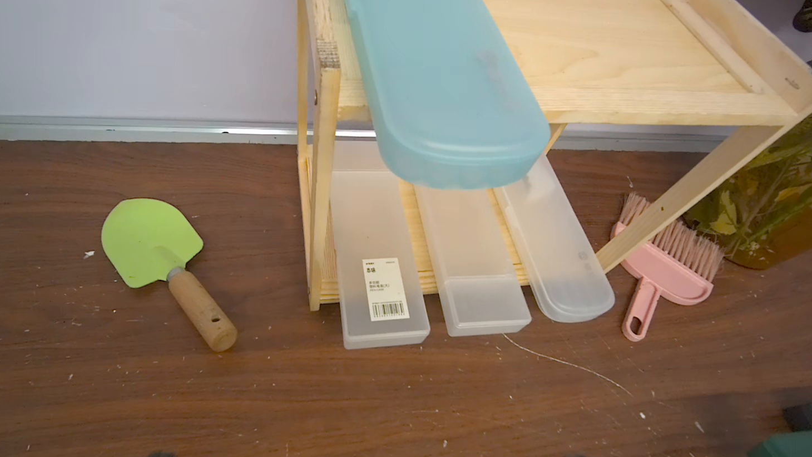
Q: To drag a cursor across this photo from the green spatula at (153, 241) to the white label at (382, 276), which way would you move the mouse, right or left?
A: right
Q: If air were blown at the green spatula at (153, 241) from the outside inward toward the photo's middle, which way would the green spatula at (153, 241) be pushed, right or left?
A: right
